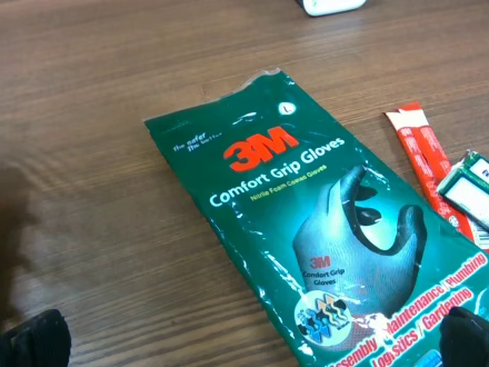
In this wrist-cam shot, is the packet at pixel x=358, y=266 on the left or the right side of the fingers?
Right
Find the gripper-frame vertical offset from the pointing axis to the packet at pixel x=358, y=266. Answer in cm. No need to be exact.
6 centimeters down
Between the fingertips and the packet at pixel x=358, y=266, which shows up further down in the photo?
The fingertips
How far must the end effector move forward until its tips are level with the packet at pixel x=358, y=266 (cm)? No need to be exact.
11 centimeters
